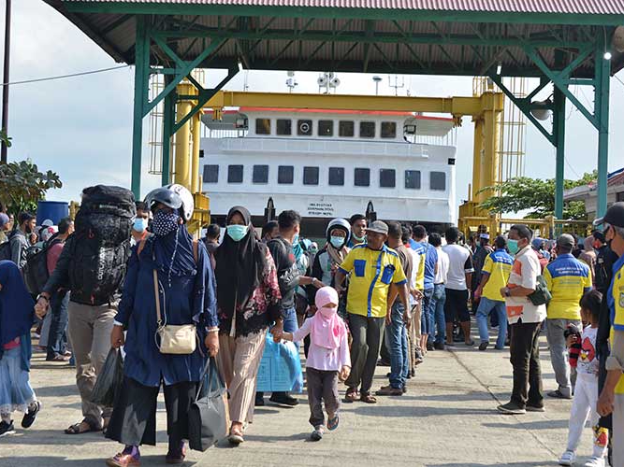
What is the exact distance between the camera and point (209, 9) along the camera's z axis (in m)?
16.9

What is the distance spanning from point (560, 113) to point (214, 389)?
55.8 ft

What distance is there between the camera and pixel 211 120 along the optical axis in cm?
2970

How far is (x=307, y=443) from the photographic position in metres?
6.80

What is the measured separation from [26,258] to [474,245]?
10.8 metres

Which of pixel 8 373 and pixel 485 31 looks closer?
pixel 8 373

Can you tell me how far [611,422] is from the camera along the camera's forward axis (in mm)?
5082

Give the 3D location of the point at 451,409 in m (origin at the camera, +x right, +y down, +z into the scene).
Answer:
(1.36, 1.72, 8.56)

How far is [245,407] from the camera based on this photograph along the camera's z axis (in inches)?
262

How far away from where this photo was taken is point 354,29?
20230 millimetres

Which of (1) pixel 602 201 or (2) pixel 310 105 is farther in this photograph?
(2) pixel 310 105

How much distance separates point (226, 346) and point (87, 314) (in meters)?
1.11

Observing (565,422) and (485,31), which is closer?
(565,422)

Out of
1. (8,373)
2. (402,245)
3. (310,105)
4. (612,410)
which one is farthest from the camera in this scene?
(310,105)

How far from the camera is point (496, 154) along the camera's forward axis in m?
30.7

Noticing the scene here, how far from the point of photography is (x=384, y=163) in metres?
28.4

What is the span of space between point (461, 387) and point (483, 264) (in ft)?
17.8

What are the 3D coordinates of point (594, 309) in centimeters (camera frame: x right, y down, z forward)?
(217, 59, 675)

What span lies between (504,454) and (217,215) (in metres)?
21.8

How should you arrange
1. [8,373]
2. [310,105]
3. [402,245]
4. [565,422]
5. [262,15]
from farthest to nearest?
[310,105], [262,15], [402,245], [565,422], [8,373]

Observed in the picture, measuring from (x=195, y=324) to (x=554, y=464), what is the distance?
2.85 metres

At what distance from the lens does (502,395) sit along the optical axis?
946 cm

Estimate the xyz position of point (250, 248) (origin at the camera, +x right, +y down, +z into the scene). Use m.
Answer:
(-0.48, 0.12, 6.82)
